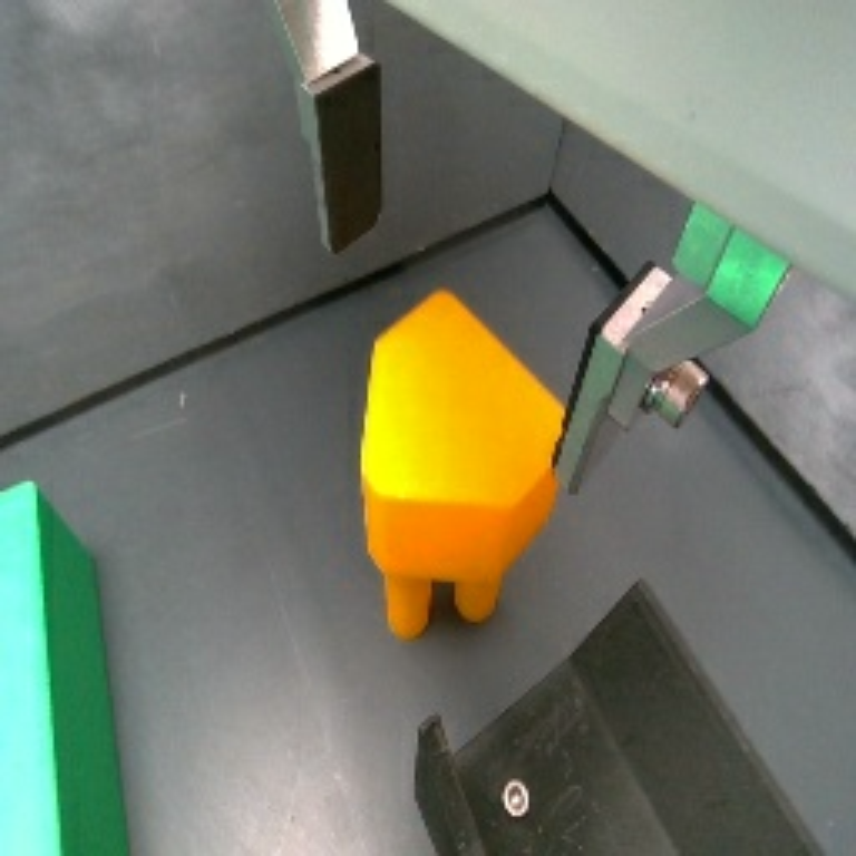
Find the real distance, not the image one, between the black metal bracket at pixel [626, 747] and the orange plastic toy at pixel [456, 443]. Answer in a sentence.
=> In the real scene, the black metal bracket at pixel [626, 747] and the orange plastic toy at pixel [456, 443] are separated by 0.125 m, point to point.
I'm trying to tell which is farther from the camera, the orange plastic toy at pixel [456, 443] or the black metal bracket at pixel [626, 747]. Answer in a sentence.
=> Seen from the camera, of the orange plastic toy at pixel [456, 443] and the black metal bracket at pixel [626, 747] the further one is the black metal bracket.
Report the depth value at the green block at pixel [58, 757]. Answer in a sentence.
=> The distance between the lens and the green block at pixel [58, 757] is 0.165 m.
